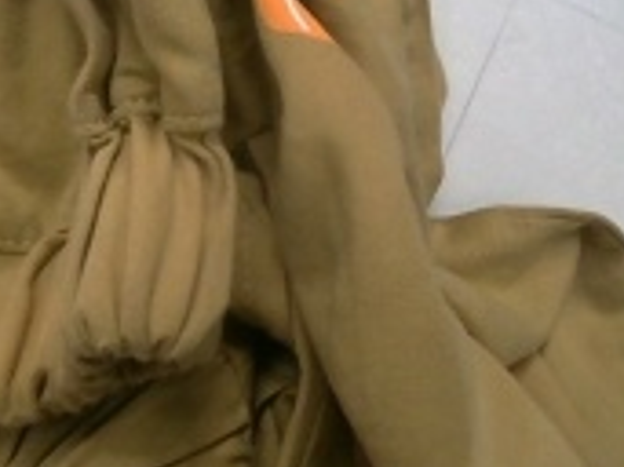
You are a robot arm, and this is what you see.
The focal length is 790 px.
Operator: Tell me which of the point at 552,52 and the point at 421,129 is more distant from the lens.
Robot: the point at 552,52
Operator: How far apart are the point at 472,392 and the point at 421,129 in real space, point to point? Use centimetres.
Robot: about 6.7 cm
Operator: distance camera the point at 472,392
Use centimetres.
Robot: about 12.8 cm
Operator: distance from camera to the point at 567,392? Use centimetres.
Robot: about 18.6 cm
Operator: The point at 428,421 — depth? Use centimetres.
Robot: about 11.8 cm
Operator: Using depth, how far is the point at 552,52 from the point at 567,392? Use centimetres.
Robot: about 10.7 cm
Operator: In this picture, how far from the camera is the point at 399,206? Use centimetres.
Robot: about 12.6 cm
